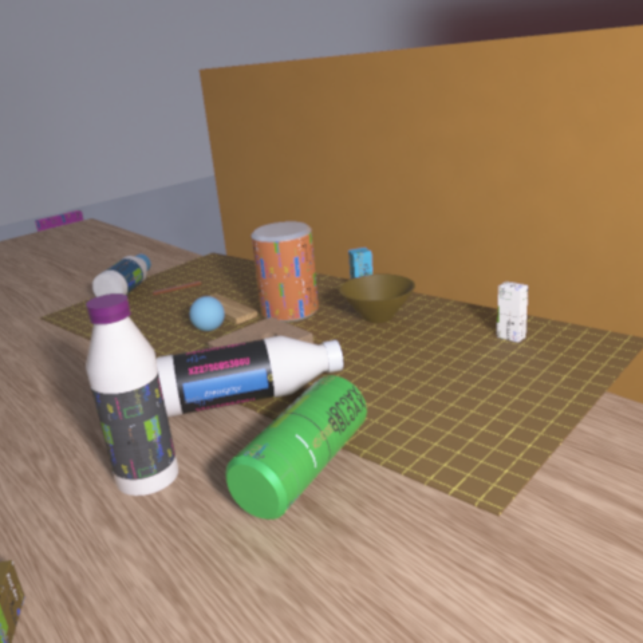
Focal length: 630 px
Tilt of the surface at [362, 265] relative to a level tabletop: 89°
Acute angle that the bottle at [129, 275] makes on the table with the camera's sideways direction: 80°
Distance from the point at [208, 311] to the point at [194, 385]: 19.8 cm
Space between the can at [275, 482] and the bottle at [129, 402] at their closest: 6.5 cm
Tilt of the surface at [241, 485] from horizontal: 90°
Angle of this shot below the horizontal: 24°
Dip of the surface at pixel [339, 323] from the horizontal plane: 0°
